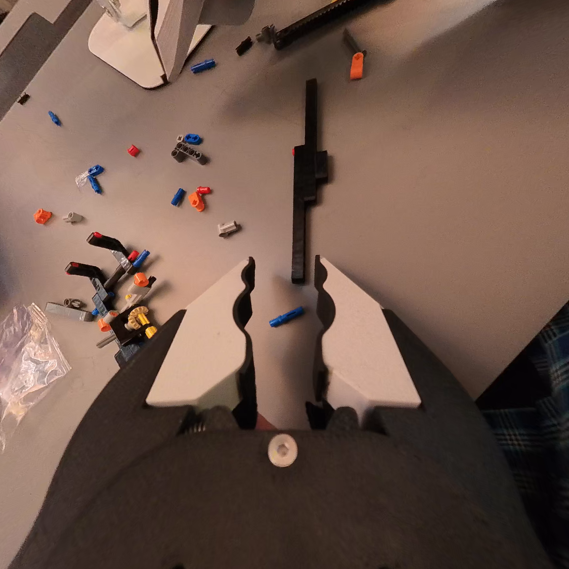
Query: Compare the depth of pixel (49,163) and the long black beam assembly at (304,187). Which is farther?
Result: Pixel (49,163)
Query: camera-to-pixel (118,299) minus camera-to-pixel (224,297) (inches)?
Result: 4 in
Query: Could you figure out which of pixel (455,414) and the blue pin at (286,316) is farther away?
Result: The blue pin at (286,316)
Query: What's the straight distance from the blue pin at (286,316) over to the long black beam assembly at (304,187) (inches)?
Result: 4 in
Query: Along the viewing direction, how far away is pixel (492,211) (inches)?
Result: 5 in
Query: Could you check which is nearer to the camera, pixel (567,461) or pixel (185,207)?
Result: Pixel (567,461)
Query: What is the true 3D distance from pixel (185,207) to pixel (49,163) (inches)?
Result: 8 in
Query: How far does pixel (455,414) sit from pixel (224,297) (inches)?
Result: 3 in
